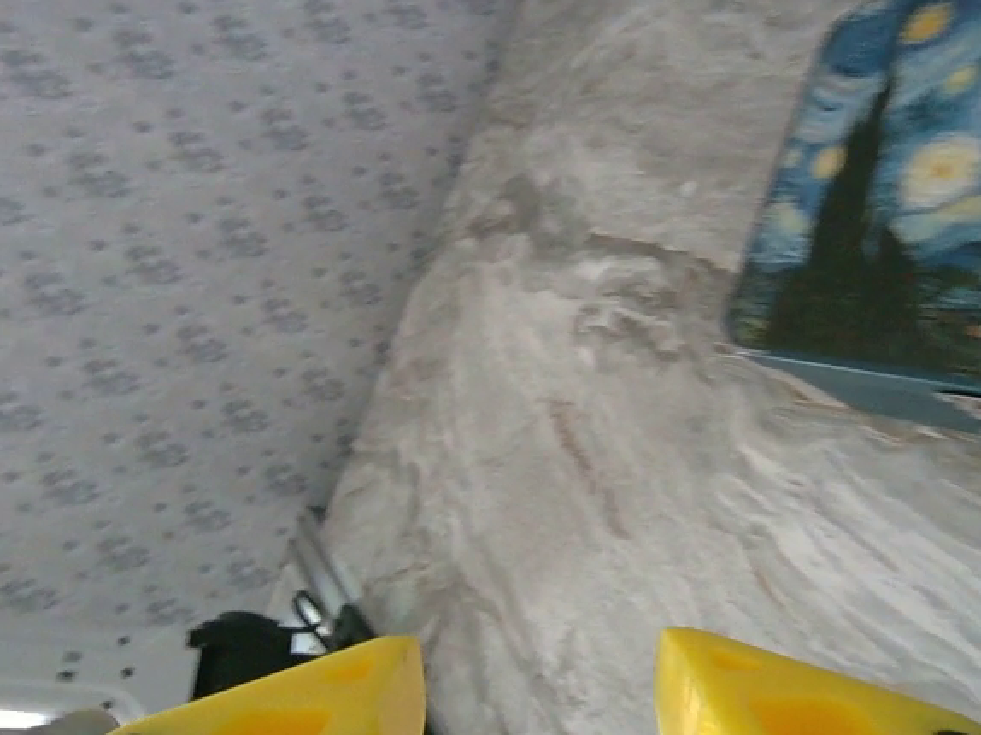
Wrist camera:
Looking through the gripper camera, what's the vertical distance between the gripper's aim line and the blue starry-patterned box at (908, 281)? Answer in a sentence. To line the gripper up with the blue starry-patterned box in its own frame, it must move 26 mm up.
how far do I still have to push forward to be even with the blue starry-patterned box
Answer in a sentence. Along where the gripper points, the separation between its tips and the blue starry-patterned box is 114 mm.
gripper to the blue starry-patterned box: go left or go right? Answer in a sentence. Horizontally, the blue starry-patterned box is offset from the gripper to the right.
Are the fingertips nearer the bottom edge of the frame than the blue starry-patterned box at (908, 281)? Yes.
